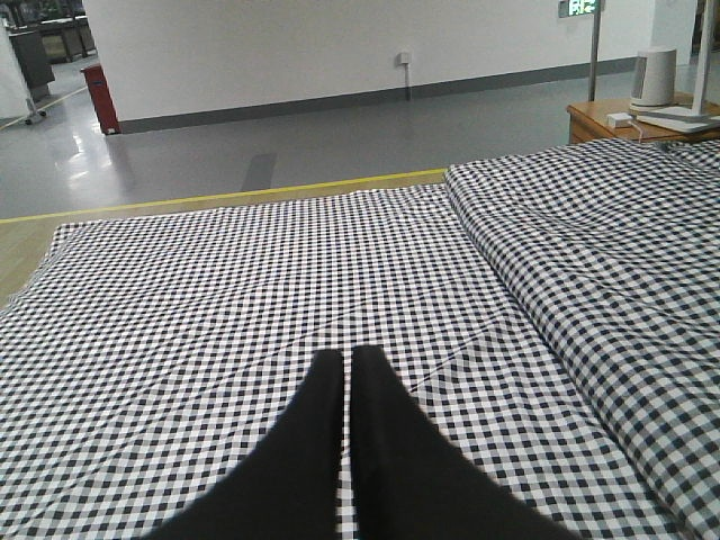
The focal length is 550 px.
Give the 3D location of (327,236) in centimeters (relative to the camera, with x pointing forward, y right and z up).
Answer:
(127.3, -4.5, 2.0)

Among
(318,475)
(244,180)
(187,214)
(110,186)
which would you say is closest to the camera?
(318,475)

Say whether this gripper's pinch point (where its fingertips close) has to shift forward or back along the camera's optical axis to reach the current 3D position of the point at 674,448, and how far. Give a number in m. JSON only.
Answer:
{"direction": "forward", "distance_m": 0.437}

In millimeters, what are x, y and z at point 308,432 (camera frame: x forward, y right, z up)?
(82, -6, -28)

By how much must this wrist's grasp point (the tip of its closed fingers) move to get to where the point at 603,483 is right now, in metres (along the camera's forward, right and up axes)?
(0.482, 0.274, -0.225)

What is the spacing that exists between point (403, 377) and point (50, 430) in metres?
0.514

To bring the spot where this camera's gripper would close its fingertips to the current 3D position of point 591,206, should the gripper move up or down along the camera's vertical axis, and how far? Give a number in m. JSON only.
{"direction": "up", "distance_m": 0.107}

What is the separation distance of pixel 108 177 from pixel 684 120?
3.463 metres

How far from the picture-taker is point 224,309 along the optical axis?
1049 mm

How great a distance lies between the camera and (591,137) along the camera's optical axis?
1850 mm

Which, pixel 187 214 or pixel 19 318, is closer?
pixel 19 318

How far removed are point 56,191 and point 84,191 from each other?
0.245 meters

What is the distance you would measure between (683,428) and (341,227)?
85.4cm

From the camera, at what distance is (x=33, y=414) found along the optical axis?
0.844 metres

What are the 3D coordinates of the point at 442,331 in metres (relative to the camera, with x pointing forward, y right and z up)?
(0.888, 0.152, -0.137)

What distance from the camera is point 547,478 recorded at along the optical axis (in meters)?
0.620

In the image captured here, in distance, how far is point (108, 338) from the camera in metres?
1.015

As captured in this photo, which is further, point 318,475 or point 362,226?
point 362,226

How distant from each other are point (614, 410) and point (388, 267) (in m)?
0.531

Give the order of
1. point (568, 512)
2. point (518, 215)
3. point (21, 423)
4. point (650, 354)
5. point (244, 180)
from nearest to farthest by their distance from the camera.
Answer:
point (568, 512)
point (650, 354)
point (21, 423)
point (518, 215)
point (244, 180)

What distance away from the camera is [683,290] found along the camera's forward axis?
77.3 centimetres

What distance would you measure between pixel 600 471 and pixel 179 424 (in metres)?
0.539

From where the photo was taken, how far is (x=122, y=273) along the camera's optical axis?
4.086ft

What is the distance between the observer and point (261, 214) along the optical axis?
57.36 inches

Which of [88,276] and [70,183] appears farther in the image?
[70,183]

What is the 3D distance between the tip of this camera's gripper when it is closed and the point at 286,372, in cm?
75.7

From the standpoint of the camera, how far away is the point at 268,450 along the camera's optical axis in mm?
79
